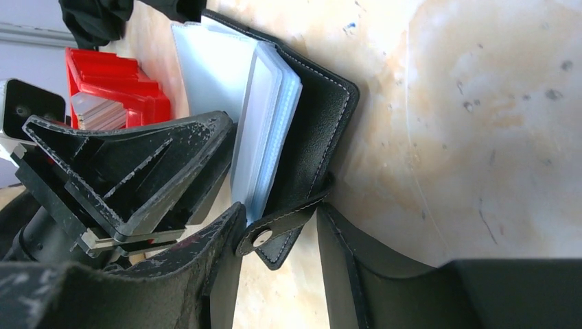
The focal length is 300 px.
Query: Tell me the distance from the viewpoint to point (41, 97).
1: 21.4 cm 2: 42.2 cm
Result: 1
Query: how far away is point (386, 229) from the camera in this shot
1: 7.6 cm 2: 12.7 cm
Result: 2
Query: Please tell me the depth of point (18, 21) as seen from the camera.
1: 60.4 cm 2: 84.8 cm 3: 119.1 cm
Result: 1
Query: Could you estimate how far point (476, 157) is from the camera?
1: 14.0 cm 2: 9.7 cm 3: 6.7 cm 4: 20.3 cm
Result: 2
